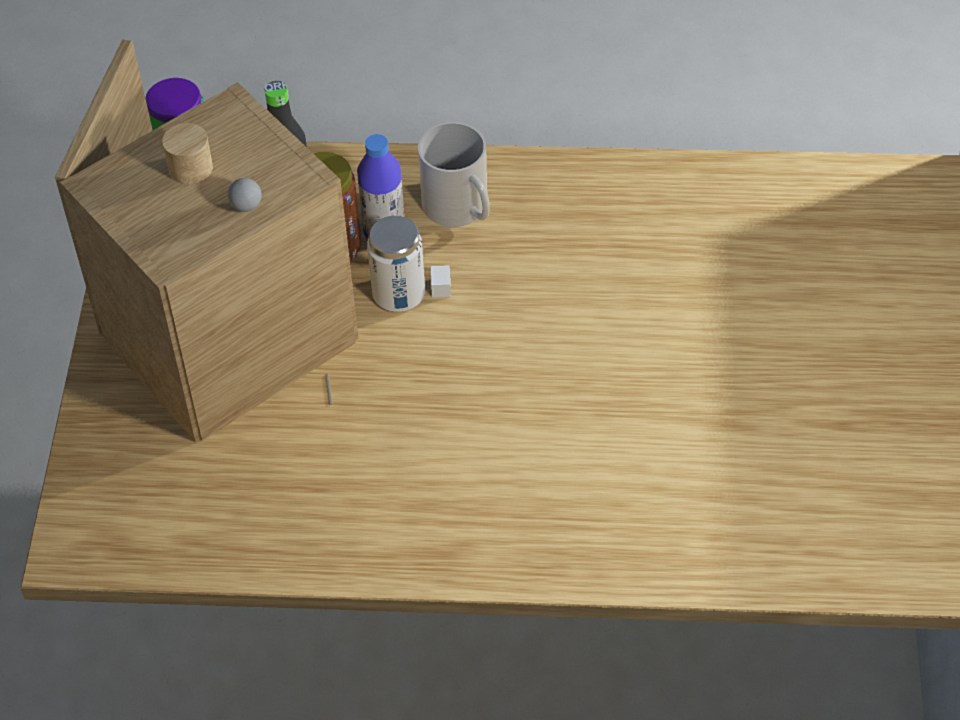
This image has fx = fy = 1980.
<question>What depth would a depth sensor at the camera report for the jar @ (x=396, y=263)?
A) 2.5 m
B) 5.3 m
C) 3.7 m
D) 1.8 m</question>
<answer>A) 2.5 m</answer>
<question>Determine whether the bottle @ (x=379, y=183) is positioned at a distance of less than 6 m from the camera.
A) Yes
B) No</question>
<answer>A) Yes</answer>
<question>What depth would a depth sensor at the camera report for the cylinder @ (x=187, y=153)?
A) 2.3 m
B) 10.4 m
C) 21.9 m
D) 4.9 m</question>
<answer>A) 2.3 m</answer>
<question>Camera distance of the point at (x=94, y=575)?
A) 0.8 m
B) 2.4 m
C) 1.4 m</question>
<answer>B) 2.4 m</answer>
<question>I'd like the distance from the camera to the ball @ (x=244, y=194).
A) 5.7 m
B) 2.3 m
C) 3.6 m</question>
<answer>B) 2.3 m</answer>
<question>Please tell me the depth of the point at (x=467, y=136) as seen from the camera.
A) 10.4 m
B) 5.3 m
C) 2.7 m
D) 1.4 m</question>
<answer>C) 2.7 m</answer>
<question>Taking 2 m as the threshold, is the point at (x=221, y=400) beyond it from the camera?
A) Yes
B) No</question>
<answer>A) Yes</answer>
